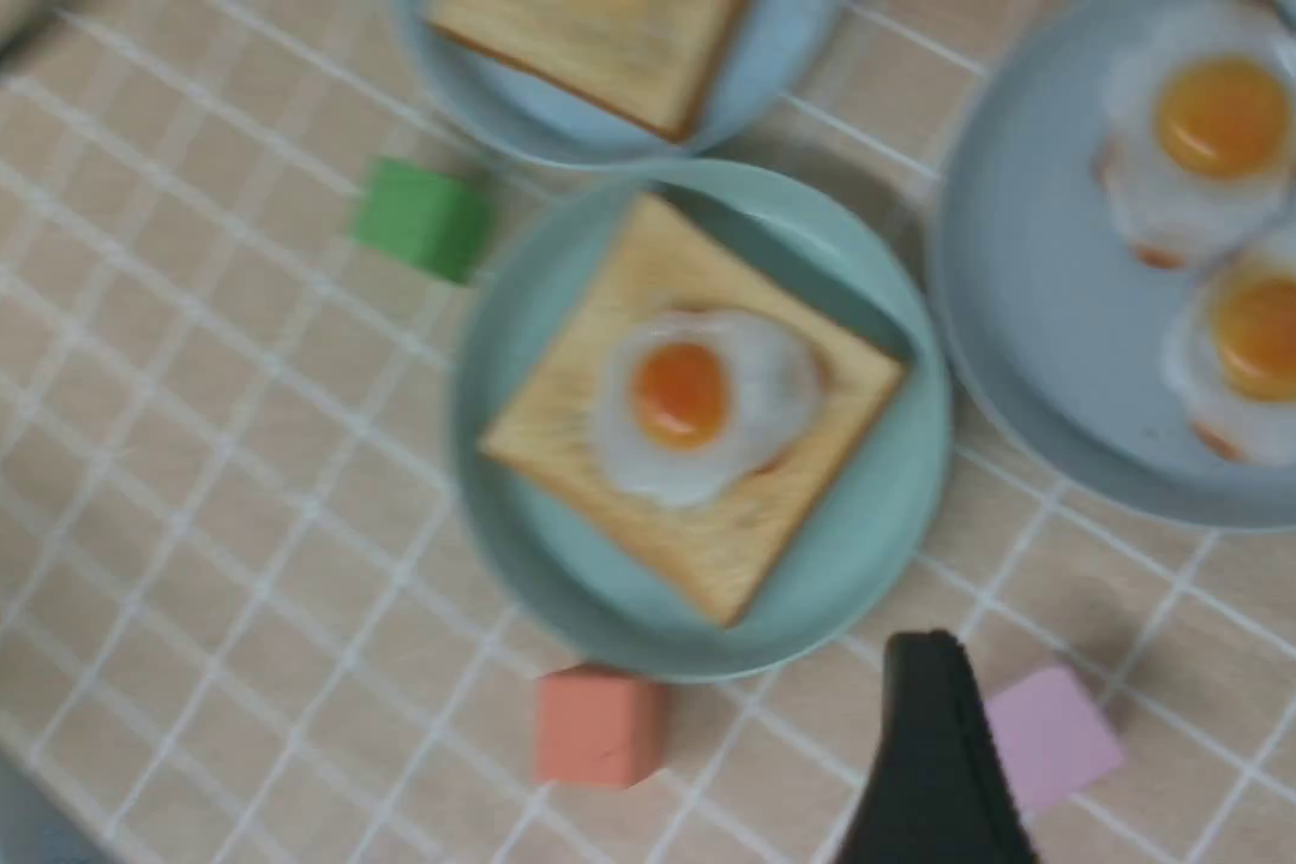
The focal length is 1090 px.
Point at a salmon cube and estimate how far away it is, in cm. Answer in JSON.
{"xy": [599, 727], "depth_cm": 37.7}
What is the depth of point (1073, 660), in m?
0.370
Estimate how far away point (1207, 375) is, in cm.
35.9
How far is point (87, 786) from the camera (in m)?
0.469
